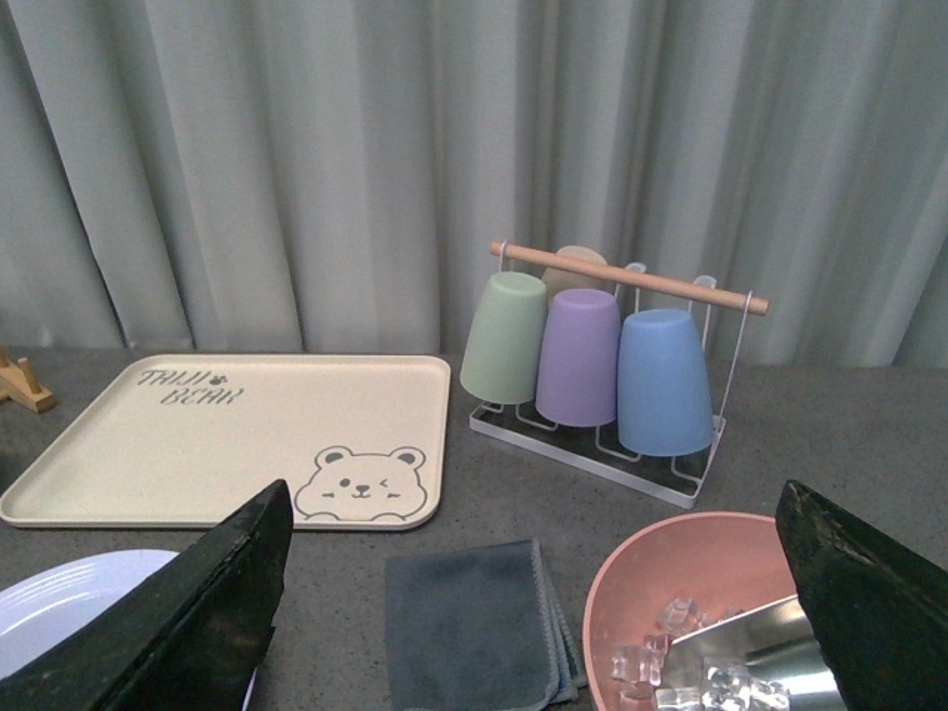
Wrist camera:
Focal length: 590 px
Up-down offset from the TCP line to the pink bowl at (719, 559), per the wrist camera? I need it in centimeters. Count up as positive.

-23.1

Along the gripper's forward direction, how far do the fingertips have left to the pink bowl at (719, 559)? I need it in centimeters.

19.0

Would the gripper still be short of the grey cloth at (479, 640) after advancing 23 centimeters in the direction it points? Yes or no?

No.

hmm, the pink bowl at (719, 559)... left of my hand or right?

right

State the lateral offset of the grey cloth at (479, 640) with respect to the gripper tips. I need it in centimeters. Use signs: + is right.

-0.6

